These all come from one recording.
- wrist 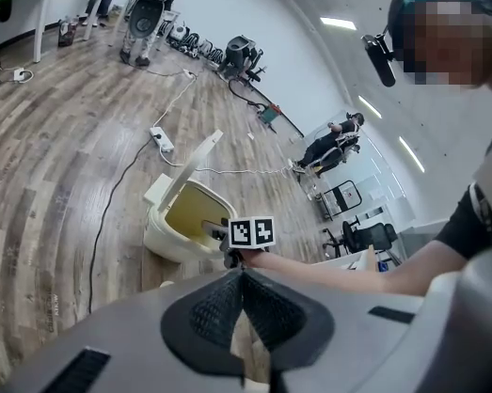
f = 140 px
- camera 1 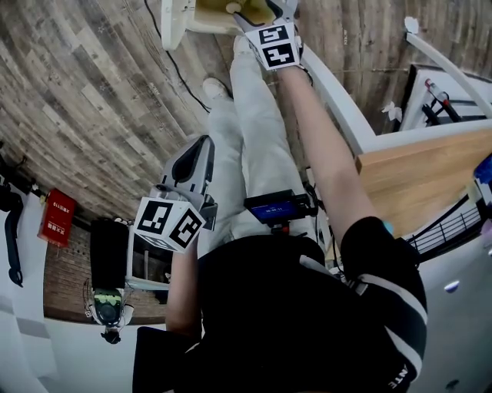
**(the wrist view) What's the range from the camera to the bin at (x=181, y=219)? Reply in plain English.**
The camera is 0.56 metres from the bin at (x=181, y=219).

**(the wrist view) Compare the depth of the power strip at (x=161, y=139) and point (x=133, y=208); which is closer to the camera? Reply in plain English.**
Point (x=133, y=208).

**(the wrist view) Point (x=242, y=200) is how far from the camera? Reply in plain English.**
1.24 metres from the camera.

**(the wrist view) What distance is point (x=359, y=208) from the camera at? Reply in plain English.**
Its depth is about 4.24 metres.

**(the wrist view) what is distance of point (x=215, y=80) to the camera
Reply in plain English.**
2.35 metres.

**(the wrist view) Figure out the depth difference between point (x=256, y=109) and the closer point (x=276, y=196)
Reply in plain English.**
1.41 metres more distance.

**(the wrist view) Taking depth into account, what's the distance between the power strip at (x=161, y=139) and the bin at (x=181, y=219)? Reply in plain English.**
0.67 metres or so.

